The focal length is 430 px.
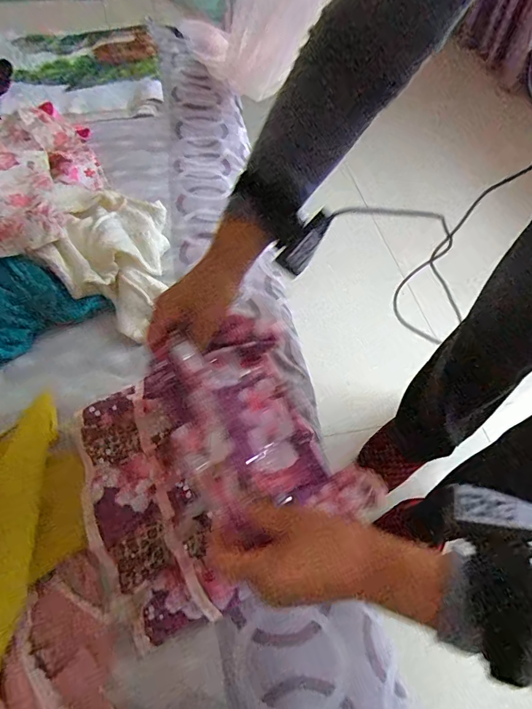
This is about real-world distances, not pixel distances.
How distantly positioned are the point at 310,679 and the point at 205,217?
0.633 metres

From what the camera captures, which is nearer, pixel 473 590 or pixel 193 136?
pixel 473 590

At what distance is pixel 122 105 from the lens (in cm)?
90.4

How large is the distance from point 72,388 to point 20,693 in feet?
1.003

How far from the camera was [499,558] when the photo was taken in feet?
0.878

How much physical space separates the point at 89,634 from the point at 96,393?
10.22 inches

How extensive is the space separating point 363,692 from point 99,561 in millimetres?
269

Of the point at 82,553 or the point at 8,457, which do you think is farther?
the point at 8,457

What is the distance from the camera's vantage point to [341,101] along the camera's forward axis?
1.211ft

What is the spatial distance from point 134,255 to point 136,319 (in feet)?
0.286

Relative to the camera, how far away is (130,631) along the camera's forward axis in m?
0.395

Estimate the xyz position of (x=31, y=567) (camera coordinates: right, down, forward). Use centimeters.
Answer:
(-21.7, 19.7, 39.9)

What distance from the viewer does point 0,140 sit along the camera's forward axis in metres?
0.598

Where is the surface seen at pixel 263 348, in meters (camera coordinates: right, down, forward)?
(-0.003, -0.006, 0.459)

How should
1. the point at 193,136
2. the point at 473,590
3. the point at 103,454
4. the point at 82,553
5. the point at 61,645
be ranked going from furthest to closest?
1. the point at 193,136
2. the point at 103,454
3. the point at 82,553
4. the point at 61,645
5. the point at 473,590

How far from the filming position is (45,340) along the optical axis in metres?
0.562

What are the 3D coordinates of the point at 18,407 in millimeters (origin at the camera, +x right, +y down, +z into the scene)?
(-303, 65, 528)

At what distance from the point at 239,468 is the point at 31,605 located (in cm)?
22.4

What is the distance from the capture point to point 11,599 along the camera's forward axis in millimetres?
380

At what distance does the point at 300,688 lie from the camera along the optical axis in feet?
1.236

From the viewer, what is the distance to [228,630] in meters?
0.397

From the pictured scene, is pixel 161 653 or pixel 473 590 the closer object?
pixel 473 590

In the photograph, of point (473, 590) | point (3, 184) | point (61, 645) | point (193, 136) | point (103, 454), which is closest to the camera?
point (473, 590)
